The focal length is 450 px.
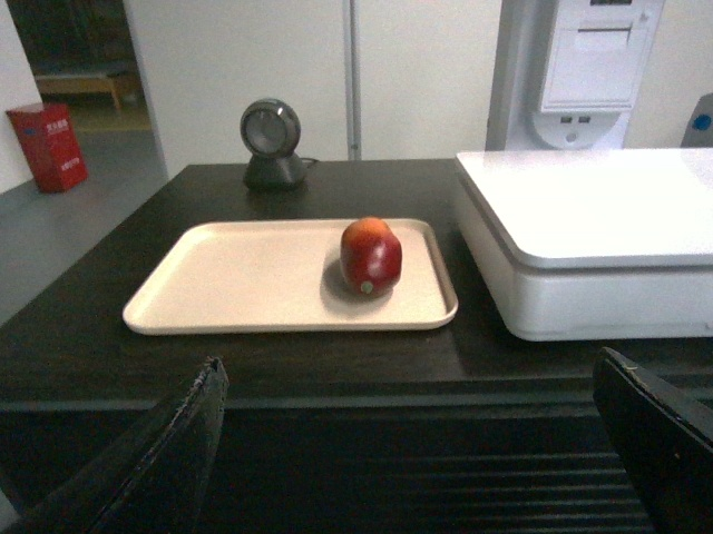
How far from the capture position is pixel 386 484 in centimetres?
37.1

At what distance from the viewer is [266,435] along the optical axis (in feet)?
1.134

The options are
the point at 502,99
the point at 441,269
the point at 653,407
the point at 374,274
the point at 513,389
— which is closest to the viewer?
the point at 653,407

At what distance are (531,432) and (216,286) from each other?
12.72 inches

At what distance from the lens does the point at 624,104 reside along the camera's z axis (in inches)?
22.49

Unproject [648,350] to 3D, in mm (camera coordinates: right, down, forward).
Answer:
(222, 59, 353)

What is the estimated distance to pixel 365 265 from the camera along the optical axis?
1.317 feet

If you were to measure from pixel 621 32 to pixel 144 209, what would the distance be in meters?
0.668

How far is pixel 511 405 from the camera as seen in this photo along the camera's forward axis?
34.2cm

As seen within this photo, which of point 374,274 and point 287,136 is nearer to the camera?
point 374,274

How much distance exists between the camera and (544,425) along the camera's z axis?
0.346m

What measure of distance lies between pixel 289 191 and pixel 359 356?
0.412 m

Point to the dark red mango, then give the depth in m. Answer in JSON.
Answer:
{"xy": [370, 255], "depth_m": 0.406}

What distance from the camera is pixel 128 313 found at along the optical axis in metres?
0.401

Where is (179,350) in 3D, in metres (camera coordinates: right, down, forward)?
(-0.158, 0.062, 0.373)

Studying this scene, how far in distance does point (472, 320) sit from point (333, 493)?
0.190 meters

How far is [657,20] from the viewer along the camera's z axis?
53.1cm
